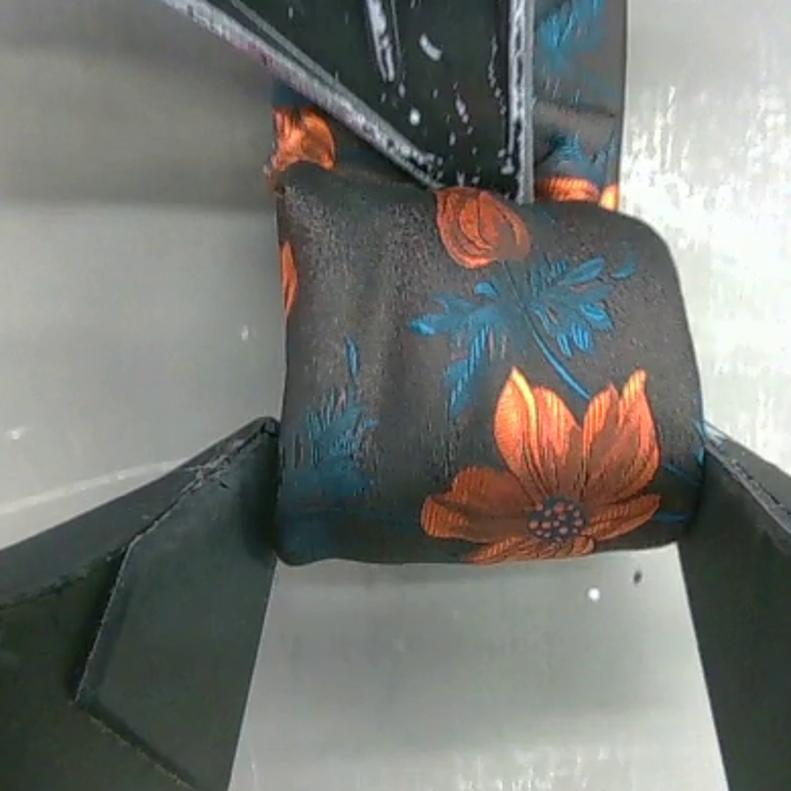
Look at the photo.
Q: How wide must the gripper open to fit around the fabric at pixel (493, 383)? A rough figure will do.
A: That'd be about 6cm.
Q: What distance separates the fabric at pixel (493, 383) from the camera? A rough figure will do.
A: Depth: 12cm.
